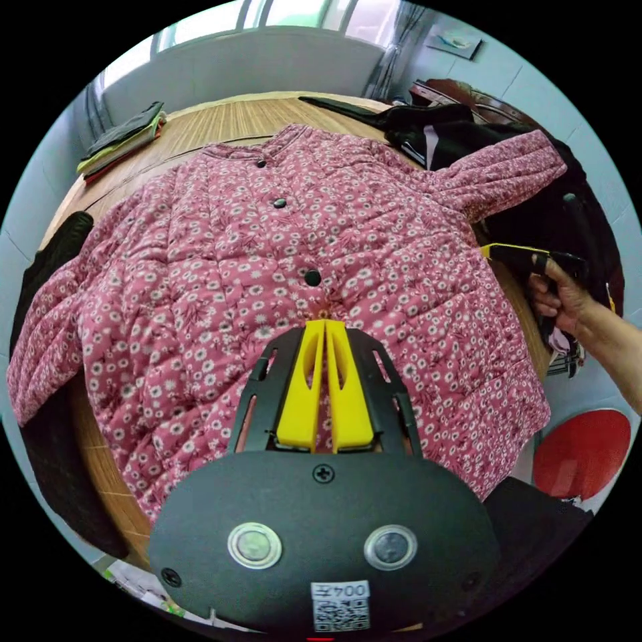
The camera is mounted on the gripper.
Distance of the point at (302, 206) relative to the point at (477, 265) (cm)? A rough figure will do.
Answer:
24cm
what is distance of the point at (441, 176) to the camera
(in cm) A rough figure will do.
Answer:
23cm
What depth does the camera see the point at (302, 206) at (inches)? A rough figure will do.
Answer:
7in
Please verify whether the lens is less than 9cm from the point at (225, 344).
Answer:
no
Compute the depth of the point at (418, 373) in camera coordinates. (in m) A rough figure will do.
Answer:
0.14m
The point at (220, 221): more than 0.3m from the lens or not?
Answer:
no
